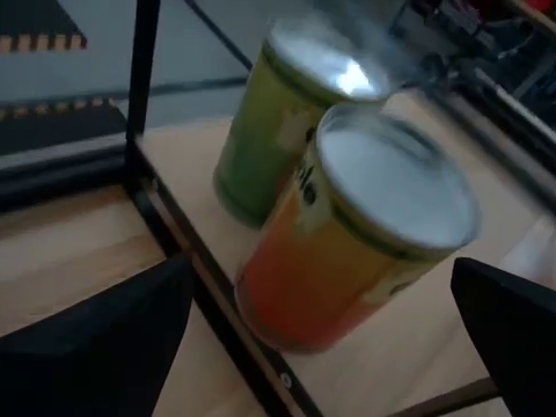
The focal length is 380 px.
If pixel rows were numbered from the bottom of the photo upward, which of the orange can at pixel (375, 216) or the corn can at pixel (311, 75) would sit on a lower-numbered row?
the orange can
If the camera faces along -z, as in OpenGL, which would have the smaller z coordinate, the silvery lid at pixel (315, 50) or the orange can at pixel (375, 216)?
the silvery lid
Which vertical edge of the frame is the closest one to the orange can at pixel (375, 216), right or left?
right
With depth measured from the camera, does `depth(the silvery lid) < depth(the orange can at pixel (375, 216))` hold?
no
